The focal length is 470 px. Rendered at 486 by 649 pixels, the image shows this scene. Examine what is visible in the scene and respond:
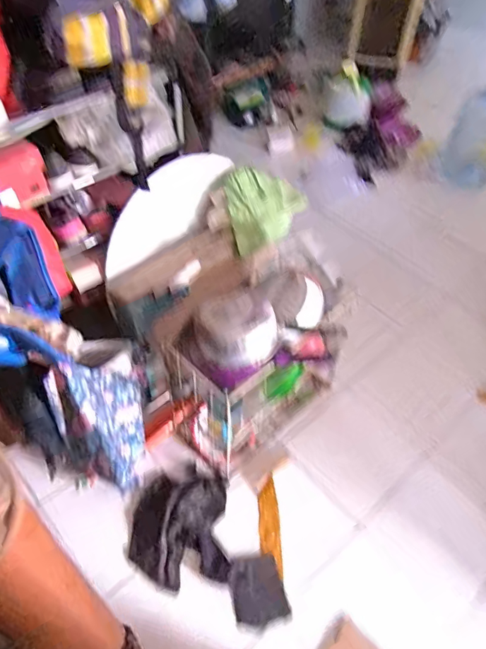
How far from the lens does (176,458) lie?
130.8 cm

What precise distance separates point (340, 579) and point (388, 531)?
18.5 centimetres

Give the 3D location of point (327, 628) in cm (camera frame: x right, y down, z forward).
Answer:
(19.7, 71.1, 108.7)

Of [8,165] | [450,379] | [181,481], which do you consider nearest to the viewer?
[8,165]

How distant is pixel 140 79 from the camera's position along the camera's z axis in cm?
102.7

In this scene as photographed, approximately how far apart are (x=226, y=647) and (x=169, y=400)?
631 mm

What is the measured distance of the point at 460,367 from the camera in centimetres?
161.8

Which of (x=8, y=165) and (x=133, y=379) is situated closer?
(x=8, y=165)

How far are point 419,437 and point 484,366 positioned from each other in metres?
0.412

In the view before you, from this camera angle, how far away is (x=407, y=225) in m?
2.335

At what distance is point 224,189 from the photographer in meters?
1.289

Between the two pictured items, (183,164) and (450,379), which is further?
(450,379)

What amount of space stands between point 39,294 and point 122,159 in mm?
433

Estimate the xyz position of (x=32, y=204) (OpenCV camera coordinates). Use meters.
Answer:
(-0.476, -0.270, 1.049)

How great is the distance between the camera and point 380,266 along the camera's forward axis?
183.2 cm

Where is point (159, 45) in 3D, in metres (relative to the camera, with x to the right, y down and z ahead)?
(-0.190, -0.637, 1.063)

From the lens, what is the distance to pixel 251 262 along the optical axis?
1275mm

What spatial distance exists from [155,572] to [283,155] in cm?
232.3

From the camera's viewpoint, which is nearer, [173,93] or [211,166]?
[173,93]

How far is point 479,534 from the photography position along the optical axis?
122.4cm

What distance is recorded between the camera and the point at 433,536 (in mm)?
1226

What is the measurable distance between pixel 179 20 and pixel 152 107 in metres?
0.196

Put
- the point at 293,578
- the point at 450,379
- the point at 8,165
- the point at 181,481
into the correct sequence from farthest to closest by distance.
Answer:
the point at 450,379 > the point at 181,481 > the point at 293,578 > the point at 8,165
